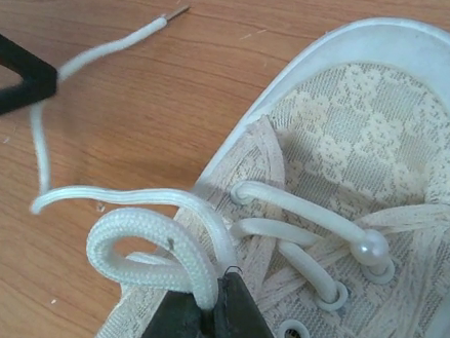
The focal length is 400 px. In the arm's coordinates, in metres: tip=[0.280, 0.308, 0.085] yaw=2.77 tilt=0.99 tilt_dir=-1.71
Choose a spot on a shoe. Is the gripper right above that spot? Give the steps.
Shoe: pixel (357, 195)
Where the gripper would land: (267, 327)
Offset right in the image ≈ 0.040 m
Offset up in the image ≈ 0.036 m
Image right, in the arm's axes = (cos(yaw), sin(yaw)) = (cos(2.77), sin(2.77)) = (-0.932, 0.363)
Image up, in the arm's axes = (-sin(yaw), cos(yaw)) = (-0.363, -0.932)
Move = offset right × image right + offset up × image up = 0.040 × (-0.932, 0.363) + 0.036 × (-0.363, -0.932) = (-0.050, -0.019) m
Target = tip + move = (0.280, 0.308) + (-0.050, -0.019) = (0.230, 0.289) m
Distance to move = √((-0.050)² + (-0.019)²) = 0.053 m
Lined up (within 0.02 m)? 0.053 ≥ 0.02, so no
